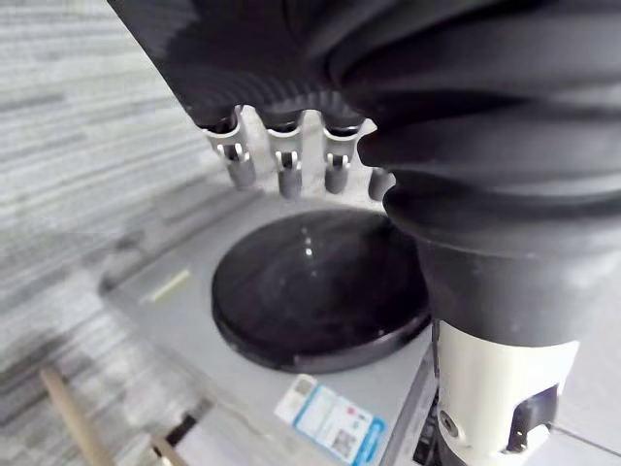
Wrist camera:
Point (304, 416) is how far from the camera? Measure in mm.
367
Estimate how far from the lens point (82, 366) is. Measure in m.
0.646
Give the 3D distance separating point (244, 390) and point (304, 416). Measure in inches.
3.8
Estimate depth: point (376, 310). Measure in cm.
46.0
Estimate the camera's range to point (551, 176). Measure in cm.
4.1
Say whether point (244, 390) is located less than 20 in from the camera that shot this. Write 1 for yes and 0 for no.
1
